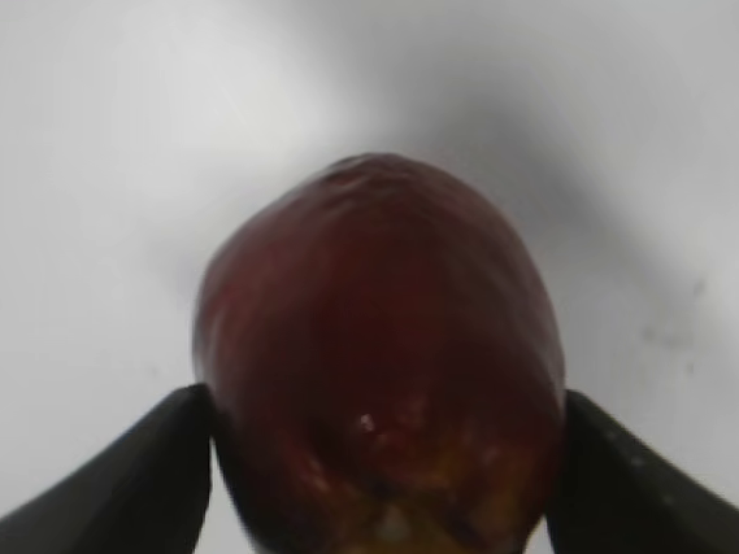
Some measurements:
Q1. Between the spot at pixel (174, 82) and the spot at pixel (674, 365), what's closest to the camera? Answer in a sentence.
A1. The spot at pixel (174, 82) is closest.

Q2. Between the spot at pixel (114, 424) and the spot at pixel (164, 20), what's closest to the camera? Answer in a sentence.
A2. The spot at pixel (164, 20) is closest.

Q3. how far apart the spot at pixel (674, 365) and the spot at pixel (164, 20)
I need it in inches. Tell me briefly.
A3. About 8 in.

